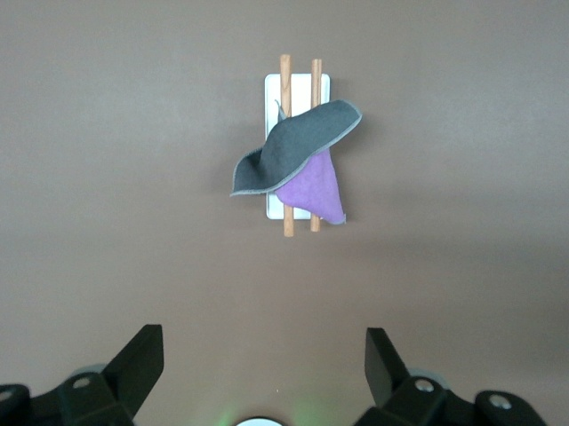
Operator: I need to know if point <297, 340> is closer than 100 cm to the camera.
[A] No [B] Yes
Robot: [B]
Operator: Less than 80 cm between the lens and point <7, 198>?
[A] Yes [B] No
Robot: [A]
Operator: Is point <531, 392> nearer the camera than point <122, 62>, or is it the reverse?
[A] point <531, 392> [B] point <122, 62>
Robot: [B]
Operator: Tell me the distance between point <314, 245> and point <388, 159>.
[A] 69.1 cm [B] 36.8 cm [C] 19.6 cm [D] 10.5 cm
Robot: [C]
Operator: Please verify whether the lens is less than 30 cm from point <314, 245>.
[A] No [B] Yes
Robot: [A]
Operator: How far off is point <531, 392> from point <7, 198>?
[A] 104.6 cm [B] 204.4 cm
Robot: [A]
